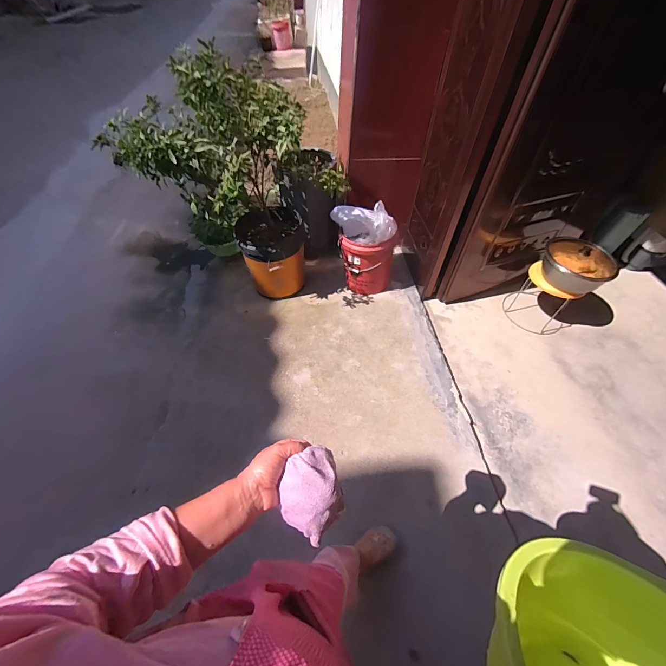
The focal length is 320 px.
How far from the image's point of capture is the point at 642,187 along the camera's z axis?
1.830 meters

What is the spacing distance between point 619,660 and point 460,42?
186.7 centimetres

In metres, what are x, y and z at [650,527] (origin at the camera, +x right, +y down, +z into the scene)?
(1.258, 0.774, 1.251)

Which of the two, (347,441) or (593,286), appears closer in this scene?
(347,441)

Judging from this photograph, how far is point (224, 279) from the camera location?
6.631ft

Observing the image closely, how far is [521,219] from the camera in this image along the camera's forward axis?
5.328 ft

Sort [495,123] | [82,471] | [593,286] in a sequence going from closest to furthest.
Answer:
[495,123] < [82,471] < [593,286]

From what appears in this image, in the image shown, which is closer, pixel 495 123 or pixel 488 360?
pixel 495 123

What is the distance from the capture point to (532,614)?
2.008 ft

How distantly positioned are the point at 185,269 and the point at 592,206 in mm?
2547

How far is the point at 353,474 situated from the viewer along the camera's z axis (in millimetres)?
1308

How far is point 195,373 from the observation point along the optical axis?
1613mm

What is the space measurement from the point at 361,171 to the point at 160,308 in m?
1.560

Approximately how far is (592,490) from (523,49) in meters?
1.682

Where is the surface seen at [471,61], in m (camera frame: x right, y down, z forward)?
(0.542, -1.063, 1.252)

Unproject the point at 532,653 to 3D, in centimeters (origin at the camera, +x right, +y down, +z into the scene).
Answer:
(37.4, 60.3, 59.1)

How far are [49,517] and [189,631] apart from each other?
154.2 centimetres

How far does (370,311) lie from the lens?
185.0cm

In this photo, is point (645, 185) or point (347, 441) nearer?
point (347, 441)

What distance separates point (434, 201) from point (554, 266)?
2.392 ft

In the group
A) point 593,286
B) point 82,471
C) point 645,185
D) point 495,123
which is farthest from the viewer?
point 645,185

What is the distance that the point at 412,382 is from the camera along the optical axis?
154.9 centimetres

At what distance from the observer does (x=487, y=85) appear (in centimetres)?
116.1
